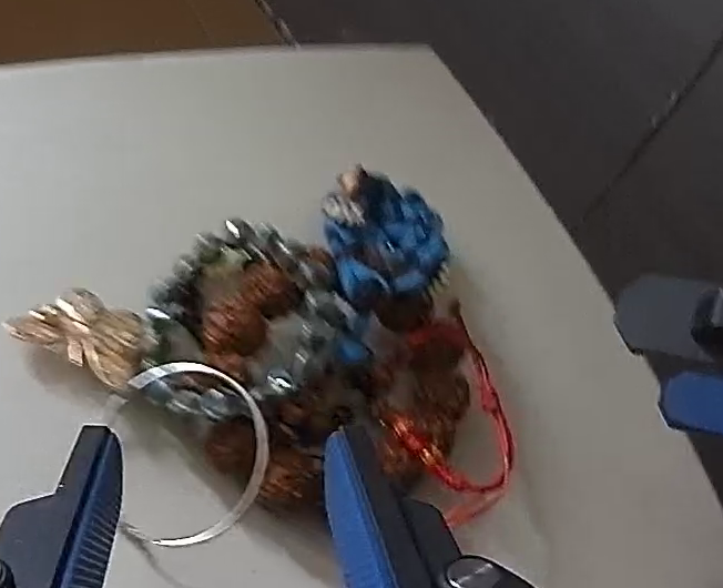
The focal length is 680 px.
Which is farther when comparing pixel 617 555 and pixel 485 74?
pixel 485 74

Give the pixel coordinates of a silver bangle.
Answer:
[202, 450]

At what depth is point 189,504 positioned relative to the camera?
17.9 cm

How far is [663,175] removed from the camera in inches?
23.65

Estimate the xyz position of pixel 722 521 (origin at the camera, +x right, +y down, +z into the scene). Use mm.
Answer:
(154, 93, 246)

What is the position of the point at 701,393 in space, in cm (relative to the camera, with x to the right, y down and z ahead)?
(7.9, 2.3, 14.2)

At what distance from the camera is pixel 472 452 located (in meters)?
0.224

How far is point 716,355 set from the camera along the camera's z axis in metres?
0.135

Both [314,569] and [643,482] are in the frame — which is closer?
[314,569]

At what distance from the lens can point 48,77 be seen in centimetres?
24.6

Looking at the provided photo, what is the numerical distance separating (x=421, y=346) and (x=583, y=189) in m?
0.521

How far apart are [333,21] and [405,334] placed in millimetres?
843

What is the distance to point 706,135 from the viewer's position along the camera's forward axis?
1.818 feet

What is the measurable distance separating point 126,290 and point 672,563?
222mm

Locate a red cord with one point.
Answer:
[469, 439]

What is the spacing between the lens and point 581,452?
240 millimetres

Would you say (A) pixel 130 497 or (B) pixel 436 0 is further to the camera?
(B) pixel 436 0

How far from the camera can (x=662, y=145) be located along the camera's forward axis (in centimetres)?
59.5

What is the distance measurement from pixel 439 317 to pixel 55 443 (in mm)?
129
